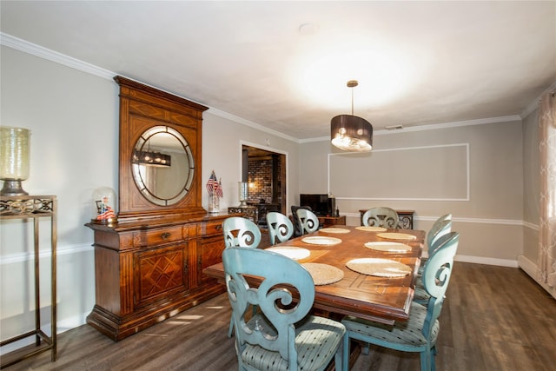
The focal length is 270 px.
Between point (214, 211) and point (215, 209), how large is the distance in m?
0.03

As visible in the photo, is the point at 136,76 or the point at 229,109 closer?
the point at 136,76

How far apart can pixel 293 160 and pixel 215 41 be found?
4.04 meters

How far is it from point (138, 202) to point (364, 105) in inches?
124

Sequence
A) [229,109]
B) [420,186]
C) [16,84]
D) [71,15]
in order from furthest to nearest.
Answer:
[420,186] → [229,109] → [16,84] → [71,15]

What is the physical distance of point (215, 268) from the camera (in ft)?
5.34

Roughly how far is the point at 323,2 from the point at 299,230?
3671 mm

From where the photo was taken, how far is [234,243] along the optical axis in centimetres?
206

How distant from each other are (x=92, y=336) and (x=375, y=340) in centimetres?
231

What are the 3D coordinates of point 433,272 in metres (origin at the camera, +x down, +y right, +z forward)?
(0.44, 0.80, 1.36)

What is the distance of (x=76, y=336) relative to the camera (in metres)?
2.28

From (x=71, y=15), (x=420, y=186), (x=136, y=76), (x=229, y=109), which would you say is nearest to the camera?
(x=71, y=15)

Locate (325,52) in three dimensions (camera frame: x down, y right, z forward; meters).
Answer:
(-1.13, 0.40, 2.28)

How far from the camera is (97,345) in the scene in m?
2.16

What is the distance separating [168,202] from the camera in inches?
124

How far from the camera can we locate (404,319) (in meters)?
1.07

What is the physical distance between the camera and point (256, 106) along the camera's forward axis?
148 inches

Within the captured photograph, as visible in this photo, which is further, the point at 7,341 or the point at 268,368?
the point at 7,341

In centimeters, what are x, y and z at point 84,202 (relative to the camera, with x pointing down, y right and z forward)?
(16, -181, 250)

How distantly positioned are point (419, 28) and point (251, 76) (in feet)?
5.04

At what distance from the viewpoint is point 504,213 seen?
436 cm

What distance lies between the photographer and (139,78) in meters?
2.80
